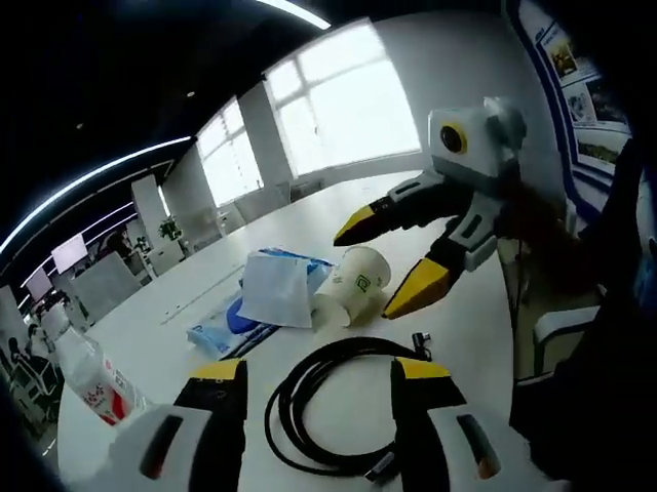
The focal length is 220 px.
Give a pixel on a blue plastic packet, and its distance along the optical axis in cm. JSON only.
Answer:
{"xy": [231, 320], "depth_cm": 29.8}

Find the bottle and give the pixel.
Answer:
[90,374]

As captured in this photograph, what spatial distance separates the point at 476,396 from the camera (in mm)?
114

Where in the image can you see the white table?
[308, 220]

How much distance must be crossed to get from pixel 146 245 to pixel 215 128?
338.5cm

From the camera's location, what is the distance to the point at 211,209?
2.634 metres

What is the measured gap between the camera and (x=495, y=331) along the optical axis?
0.522ft

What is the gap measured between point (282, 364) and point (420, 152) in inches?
88.22

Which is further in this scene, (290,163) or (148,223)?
(148,223)

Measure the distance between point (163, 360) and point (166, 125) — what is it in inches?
188.21

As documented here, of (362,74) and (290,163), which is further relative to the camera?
(290,163)

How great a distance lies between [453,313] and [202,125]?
17.096 ft

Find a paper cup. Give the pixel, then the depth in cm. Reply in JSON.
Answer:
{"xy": [352, 290], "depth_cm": 22.8}

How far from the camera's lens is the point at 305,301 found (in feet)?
0.831

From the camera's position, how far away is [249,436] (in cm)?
13.5

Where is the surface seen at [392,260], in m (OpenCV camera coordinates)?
(0.112, 0.004, 0.352)

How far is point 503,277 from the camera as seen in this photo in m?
0.219

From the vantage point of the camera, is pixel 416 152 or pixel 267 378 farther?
pixel 416 152

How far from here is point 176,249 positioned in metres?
2.683

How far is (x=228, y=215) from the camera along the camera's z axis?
3234mm

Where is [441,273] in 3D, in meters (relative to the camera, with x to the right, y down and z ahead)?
(0.071, 0.009, 0.118)

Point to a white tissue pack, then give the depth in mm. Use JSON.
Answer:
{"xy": [275, 290], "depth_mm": 281}
